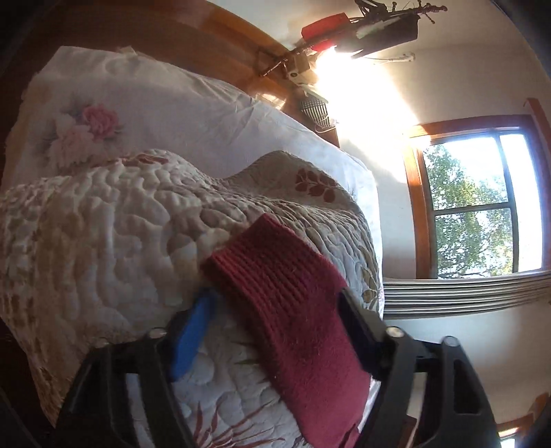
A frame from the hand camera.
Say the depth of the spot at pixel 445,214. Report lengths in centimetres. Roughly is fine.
148 cm
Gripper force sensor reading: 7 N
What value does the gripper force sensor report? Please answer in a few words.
7 N
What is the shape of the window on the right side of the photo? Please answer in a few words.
Rectangular
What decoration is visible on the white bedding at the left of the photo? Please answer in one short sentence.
The white bedding is decorated with pink flowers.
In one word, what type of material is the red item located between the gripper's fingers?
Fabric
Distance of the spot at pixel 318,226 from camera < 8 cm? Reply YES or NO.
NO
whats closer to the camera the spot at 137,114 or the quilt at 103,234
The quilt
